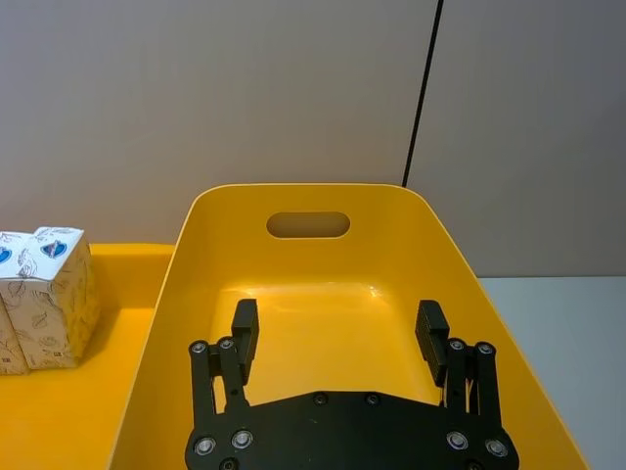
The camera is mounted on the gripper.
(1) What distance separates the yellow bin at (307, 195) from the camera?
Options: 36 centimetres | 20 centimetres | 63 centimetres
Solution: 36 centimetres
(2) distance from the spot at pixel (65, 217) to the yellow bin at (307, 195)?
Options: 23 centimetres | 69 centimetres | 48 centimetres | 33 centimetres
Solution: 23 centimetres
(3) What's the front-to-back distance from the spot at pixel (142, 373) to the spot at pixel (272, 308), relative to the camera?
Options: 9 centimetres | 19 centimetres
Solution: 19 centimetres
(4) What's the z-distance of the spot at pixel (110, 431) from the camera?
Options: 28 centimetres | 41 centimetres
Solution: 28 centimetres
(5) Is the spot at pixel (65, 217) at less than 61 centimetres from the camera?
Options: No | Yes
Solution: Yes
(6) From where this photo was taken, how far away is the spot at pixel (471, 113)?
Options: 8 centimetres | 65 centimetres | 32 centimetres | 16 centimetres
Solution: 32 centimetres
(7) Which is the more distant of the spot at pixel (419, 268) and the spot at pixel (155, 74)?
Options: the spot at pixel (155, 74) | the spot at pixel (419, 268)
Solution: the spot at pixel (419, 268)
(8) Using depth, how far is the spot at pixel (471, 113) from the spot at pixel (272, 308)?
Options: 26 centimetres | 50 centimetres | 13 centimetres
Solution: 26 centimetres
